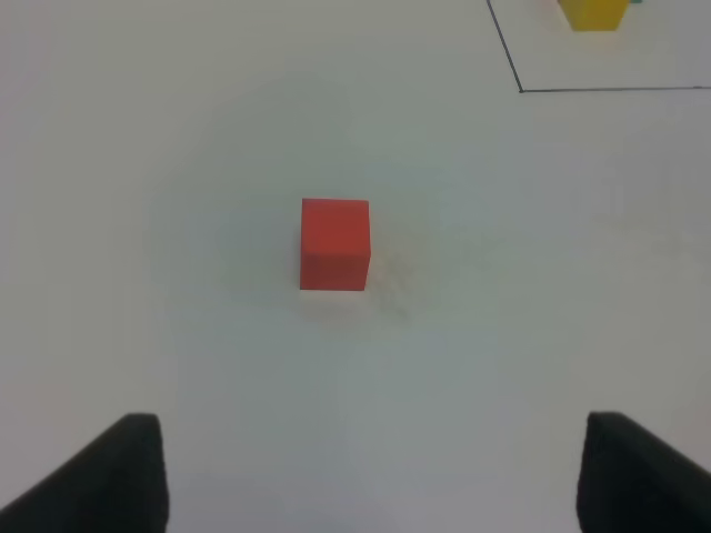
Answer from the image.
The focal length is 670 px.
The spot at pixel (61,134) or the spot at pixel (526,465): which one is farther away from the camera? spot at pixel (61,134)
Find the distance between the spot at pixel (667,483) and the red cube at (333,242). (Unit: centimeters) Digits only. 25.5
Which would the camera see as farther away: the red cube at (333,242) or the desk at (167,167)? desk
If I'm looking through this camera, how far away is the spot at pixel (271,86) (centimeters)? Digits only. 45.2
